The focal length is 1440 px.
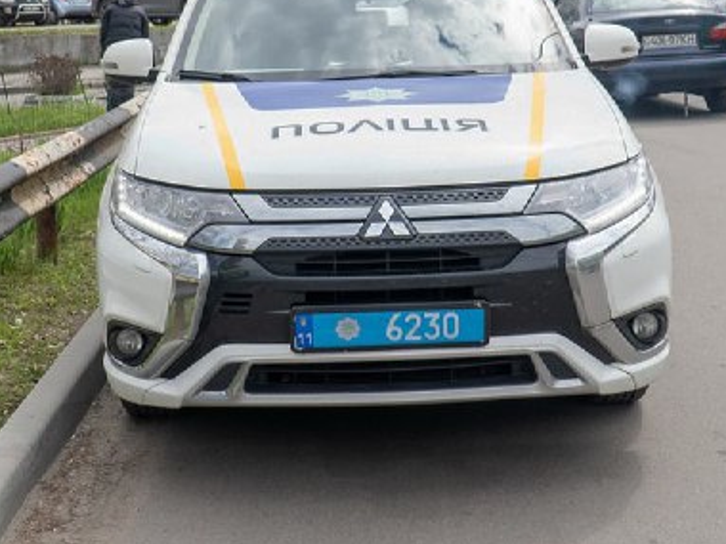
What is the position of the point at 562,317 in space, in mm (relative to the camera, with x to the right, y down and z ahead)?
(613, 140, 4505)

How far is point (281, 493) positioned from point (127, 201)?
1091 mm

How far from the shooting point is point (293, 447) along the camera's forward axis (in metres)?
5.09

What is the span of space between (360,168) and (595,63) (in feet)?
8.05

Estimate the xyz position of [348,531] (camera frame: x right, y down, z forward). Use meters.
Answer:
(-0.04, 0.77, 4.33)

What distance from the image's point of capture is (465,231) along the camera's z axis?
4440 mm

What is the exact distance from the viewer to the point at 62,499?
4620 mm

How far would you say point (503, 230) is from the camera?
176 inches

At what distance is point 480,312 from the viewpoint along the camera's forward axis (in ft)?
14.5

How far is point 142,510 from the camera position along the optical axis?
14.9ft

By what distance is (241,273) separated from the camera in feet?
14.5

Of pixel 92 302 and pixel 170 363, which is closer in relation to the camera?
pixel 170 363

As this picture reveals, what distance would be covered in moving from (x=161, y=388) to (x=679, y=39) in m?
12.5

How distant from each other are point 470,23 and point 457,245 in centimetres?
192

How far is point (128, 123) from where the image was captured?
9702mm

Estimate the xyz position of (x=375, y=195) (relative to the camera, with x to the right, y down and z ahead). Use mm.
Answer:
(38, -238, 4489)

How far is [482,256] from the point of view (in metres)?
4.44

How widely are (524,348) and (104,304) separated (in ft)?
4.50

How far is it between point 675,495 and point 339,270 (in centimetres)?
126

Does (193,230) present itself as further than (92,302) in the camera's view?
No
